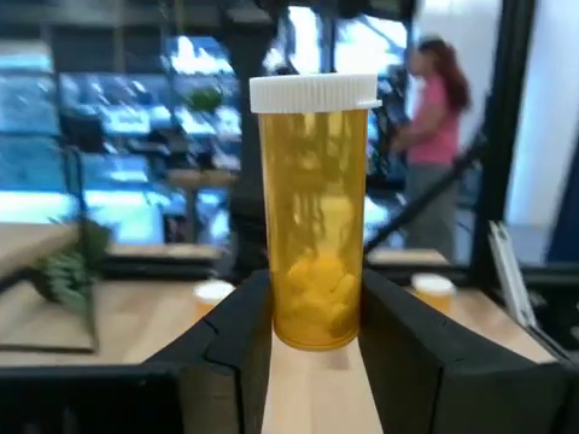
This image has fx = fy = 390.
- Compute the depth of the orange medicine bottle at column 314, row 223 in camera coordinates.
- It's about 0.3 feet away.
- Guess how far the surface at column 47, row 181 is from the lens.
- Estimated at 11.9 feet.
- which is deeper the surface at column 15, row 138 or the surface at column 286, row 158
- The surface at column 15, row 138 lies farther out.
